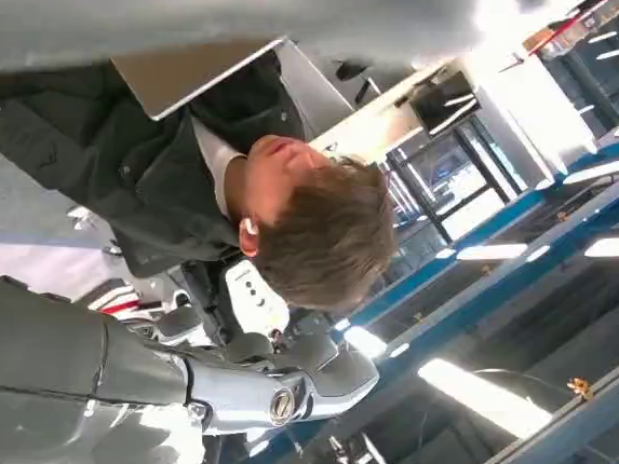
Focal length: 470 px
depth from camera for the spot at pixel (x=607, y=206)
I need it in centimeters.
The camera is 412.2 centimeters from the spot at pixel (x=607, y=206).
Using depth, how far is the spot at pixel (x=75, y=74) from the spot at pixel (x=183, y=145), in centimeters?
I'd say 16.6 centimeters.
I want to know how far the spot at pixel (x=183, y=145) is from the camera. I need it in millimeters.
About 618 millimeters.
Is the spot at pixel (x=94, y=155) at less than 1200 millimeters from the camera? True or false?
True.
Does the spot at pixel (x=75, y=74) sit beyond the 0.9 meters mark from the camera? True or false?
False.
